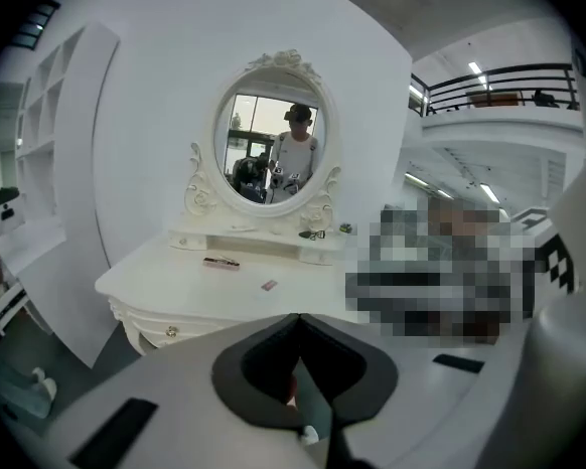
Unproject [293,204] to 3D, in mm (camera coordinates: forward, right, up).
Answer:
(643, 2, 127)

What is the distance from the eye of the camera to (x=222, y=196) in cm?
59.2

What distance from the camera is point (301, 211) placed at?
2.190 feet

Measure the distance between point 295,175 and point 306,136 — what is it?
174mm

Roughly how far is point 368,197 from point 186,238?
0.831 m

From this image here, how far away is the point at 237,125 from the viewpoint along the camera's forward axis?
20.74 inches

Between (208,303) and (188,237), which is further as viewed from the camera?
(188,237)

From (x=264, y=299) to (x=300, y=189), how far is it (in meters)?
0.459

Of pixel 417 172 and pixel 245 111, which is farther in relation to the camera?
pixel 417 172

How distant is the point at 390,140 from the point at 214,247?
3.220ft

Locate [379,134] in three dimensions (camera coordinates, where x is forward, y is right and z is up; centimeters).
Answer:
(60.5, 41.1, 49.1)

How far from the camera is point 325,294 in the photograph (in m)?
0.465

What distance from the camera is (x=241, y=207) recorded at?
0.621 meters

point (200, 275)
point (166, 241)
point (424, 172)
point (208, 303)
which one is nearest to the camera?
point (208, 303)

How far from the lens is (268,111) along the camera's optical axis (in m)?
0.526

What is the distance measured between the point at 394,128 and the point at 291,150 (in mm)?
558

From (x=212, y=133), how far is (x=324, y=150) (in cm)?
45.3

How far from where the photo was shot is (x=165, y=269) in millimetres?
410

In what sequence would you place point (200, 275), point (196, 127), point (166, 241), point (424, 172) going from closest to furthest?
1. point (200, 275)
2. point (196, 127)
3. point (166, 241)
4. point (424, 172)

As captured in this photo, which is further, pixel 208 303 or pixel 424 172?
pixel 424 172

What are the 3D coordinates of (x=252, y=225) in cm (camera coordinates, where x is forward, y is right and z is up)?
(64.4, -17.5, 3.7)

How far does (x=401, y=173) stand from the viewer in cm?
332.7

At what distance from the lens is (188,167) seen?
0.536 metres
